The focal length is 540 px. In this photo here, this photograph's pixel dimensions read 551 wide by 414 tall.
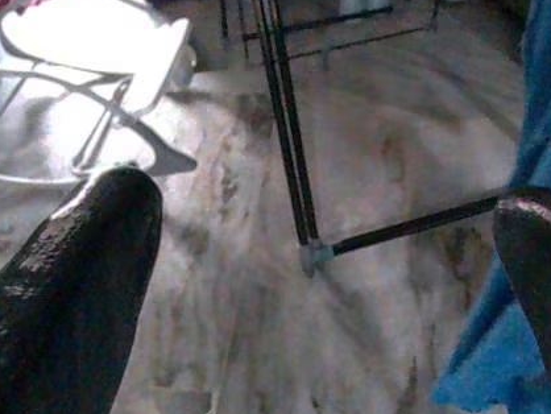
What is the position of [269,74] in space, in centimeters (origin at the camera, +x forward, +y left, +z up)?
(79.8, 0.8, 20.0)

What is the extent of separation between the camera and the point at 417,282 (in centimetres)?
92.6

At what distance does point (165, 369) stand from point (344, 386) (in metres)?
0.277

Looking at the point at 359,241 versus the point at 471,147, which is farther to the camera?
the point at 471,147

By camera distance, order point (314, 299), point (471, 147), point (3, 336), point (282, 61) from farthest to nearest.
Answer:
point (471, 147) → point (314, 299) → point (282, 61) → point (3, 336)

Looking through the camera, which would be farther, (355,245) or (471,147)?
(471,147)

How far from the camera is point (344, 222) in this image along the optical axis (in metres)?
1.031

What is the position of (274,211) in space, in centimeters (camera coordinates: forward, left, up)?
(105.4, -0.1, -0.8)

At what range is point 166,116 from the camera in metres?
1.273

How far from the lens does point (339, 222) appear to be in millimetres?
1031

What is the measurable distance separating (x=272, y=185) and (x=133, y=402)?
48.5cm

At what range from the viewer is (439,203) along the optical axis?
41.12 inches

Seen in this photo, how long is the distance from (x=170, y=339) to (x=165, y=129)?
0.538 m

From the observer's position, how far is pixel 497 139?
1.164 meters

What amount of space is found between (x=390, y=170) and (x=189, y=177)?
1.390ft

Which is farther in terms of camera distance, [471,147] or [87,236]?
[471,147]

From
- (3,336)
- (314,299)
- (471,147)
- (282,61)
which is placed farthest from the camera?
(471,147)

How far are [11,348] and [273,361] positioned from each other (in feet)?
2.691

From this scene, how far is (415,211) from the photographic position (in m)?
1.035

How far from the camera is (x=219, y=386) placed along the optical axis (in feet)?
2.717

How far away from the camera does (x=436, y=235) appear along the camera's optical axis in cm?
99.5

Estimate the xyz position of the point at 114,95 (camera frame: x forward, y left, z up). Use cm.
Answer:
(132.1, 39.6, 27.6)

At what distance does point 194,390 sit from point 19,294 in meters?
0.812
